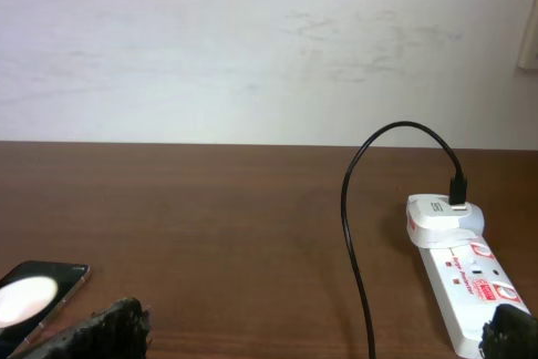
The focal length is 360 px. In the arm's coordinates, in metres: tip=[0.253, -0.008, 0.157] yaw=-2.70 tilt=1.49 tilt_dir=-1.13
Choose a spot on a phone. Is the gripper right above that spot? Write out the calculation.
Phone: pixel (9, 311)
Spot straight below the gripper: below the image
Offset right in the image ≈ -0.257 m
Offset up in the image ≈ 0.138 m
Image right, in the arm's axes = (cos(yaw), sin(yaw)) = (cos(-2.70), sin(-2.70)) = (-0.904, -0.427)
Image up, in the arm's axes = (-sin(yaw), cos(yaw)) = (0.427, -0.904)
Move = offset right × image right + offset up × image up = -0.257 × (-0.904, -0.427) + 0.138 × (0.427, -0.904) = (0.291, -0.015) m
Goal = tip + move = (0.253, -0.008) + (0.291, -0.015) = (0.544, -0.023) m
Distance to move = √(0.291² + (-0.015)²) = 0.291 m
Lined up (within 0.02 m)? 0.291 ≥ 0.02, so no
